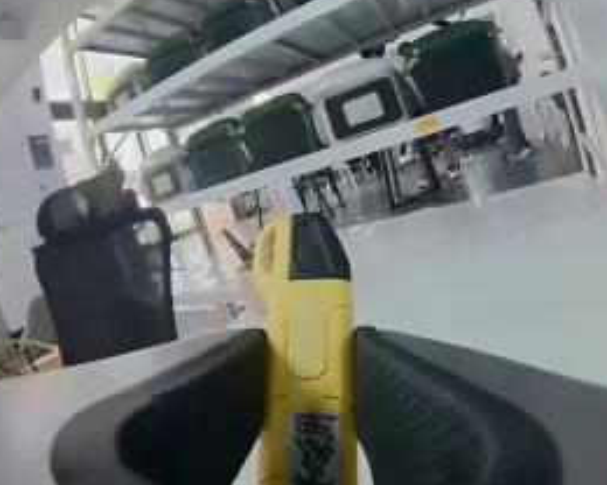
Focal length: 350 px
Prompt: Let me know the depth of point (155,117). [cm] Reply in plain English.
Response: Measured from the camera, point (155,117) is 164.4 centimetres away.

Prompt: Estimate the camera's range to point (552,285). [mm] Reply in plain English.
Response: The depth of point (552,285) is 436 millimetres.

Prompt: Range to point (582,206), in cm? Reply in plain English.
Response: In this image, the depth of point (582,206) is roughly 102.2 centimetres.

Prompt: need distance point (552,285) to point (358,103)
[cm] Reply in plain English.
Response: The real-world distance between point (552,285) and point (358,103) is approximately 84.7 centimetres.

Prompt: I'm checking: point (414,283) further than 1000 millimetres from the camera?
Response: no

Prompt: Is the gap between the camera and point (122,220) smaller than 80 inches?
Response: yes

